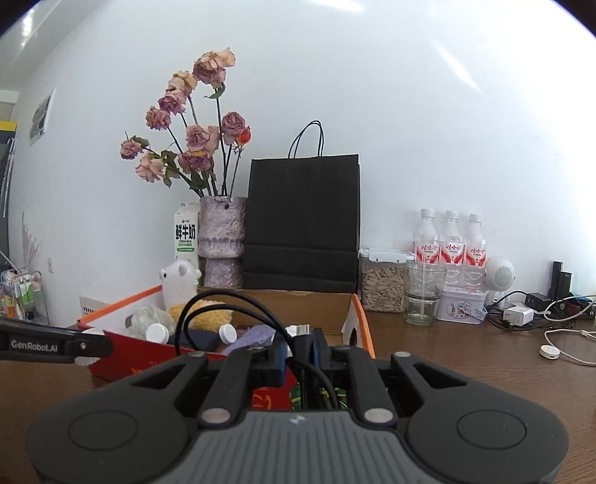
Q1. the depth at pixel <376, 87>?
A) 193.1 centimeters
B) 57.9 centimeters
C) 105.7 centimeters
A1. B) 57.9 centimeters

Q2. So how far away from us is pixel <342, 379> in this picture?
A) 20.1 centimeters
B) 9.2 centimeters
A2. B) 9.2 centimeters

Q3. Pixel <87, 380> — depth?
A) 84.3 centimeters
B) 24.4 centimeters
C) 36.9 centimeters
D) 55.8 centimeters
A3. B) 24.4 centimeters

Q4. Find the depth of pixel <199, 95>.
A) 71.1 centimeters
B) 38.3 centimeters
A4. A) 71.1 centimeters

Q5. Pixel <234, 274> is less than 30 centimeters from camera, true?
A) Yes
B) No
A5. B) No

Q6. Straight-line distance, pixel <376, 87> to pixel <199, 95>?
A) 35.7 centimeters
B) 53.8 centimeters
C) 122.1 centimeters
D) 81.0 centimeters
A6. B) 53.8 centimeters

